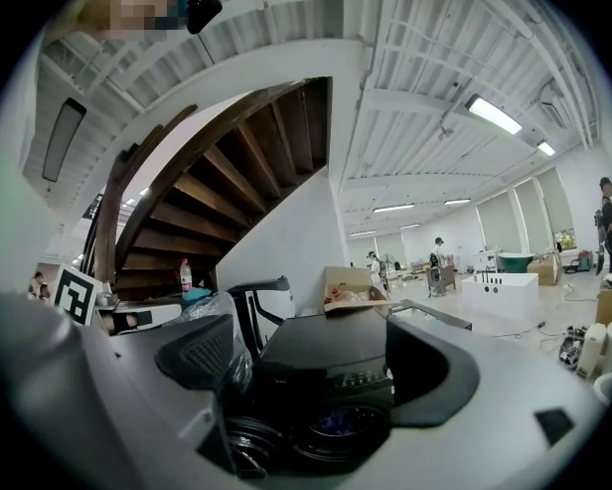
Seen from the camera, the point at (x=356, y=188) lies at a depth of 2516 mm.
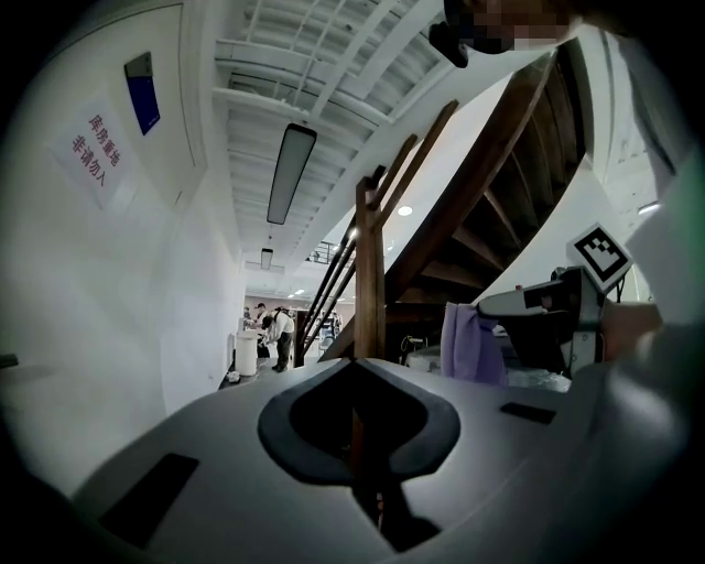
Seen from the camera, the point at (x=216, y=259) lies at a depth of 1597 mm.
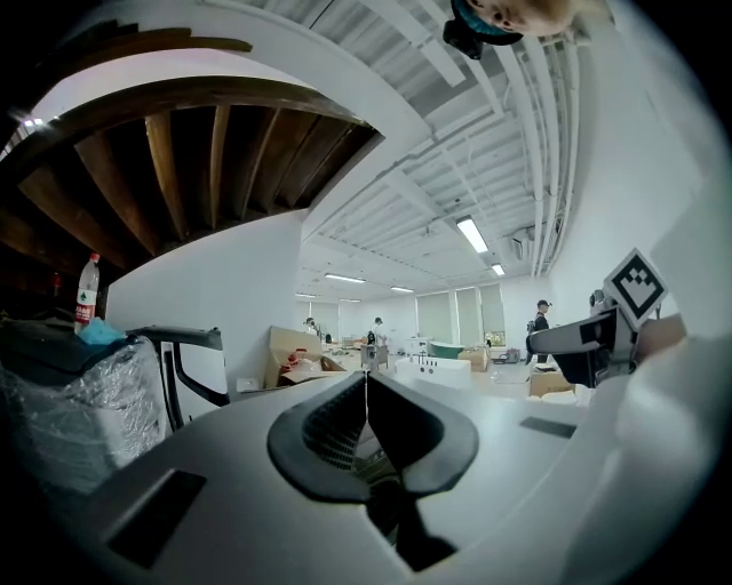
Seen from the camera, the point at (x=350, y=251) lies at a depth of 3148 mm.
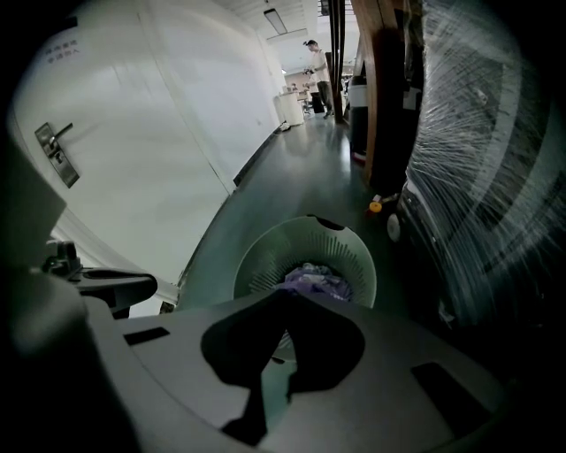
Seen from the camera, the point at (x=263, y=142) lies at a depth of 1847 mm.
